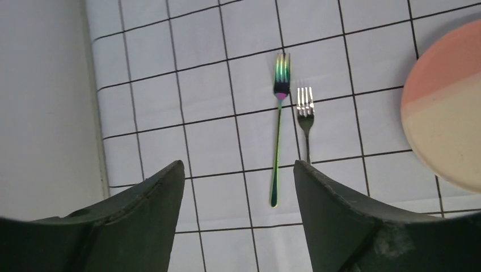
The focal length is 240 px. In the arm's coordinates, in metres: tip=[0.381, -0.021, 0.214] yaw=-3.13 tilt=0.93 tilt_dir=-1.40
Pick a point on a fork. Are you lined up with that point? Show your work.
Fork: at (283, 60)
Where the gripper would land if lowered vertically: (270, 153)
Gap right in the image ≈ 0.021 m
Gap up in the image ≈ 0.131 m
Image right, in the arm's axes = (cos(yaw), sin(yaw)) = (cos(-3.13), sin(-3.13)) = (-1.000, -0.012)
Image up, in the arm's axes = (-sin(yaw), cos(yaw)) = (0.012, -1.000)
Move = gap right × image right + gap up × image up = 0.021 × (-1.000, -0.012) + 0.131 × (0.012, -1.000) = (-0.019, -0.131) m
Goal = tip + move = (0.381, -0.021) + (-0.019, -0.131) = (0.362, -0.152) m
Distance to move = √((-0.019)² + (-0.131)²) = 0.132 m
Lined up (within 0.02 m)? 0.132 ≥ 0.02, so no
